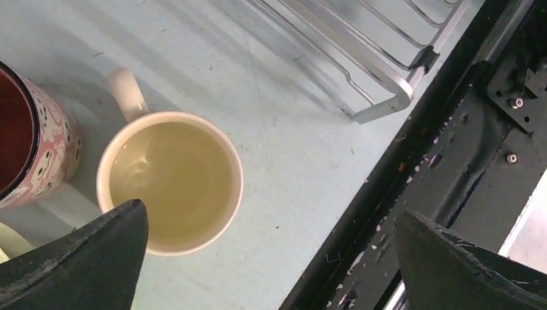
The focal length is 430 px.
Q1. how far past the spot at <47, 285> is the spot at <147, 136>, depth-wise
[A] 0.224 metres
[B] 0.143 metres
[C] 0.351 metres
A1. A

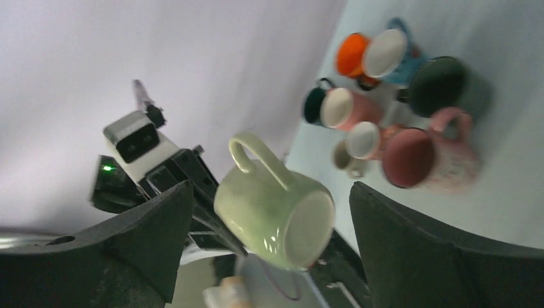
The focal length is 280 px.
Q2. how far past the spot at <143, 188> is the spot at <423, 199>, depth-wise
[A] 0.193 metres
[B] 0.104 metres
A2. A

